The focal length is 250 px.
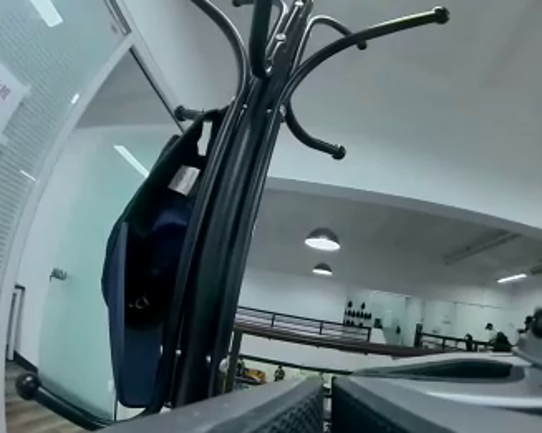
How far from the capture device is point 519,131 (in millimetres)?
1790

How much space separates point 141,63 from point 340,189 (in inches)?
64.29

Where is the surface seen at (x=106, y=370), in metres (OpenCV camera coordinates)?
(-1.214, 1.030, 1.466)

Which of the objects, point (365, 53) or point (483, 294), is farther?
point (483, 294)

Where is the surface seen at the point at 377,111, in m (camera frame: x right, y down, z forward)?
(0.913, -0.967, 2.048)

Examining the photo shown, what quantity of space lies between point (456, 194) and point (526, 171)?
0.971 m

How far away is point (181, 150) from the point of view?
256 millimetres

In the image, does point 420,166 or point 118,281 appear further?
point 420,166

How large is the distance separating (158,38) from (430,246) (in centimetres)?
401.4

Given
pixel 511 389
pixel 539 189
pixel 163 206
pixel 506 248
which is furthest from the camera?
pixel 506 248

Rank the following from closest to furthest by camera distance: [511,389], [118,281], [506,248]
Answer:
1. [511,389]
2. [118,281]
3. [506,248]

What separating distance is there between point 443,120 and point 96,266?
3.175 metres

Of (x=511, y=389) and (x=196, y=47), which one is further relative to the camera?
(x=196, y=47)

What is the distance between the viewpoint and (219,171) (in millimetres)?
229

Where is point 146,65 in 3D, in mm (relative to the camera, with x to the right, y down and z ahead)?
(-802, -950, 1449)

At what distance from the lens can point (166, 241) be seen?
0.242 meters

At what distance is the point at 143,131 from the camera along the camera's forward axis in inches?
83.19

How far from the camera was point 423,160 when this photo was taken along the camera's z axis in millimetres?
1843

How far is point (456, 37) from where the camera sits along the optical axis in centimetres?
165.7

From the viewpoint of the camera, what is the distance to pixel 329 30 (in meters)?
2.004

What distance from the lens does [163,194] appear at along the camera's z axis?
0.809 ft

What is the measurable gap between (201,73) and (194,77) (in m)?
0.107

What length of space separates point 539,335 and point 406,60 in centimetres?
276.8
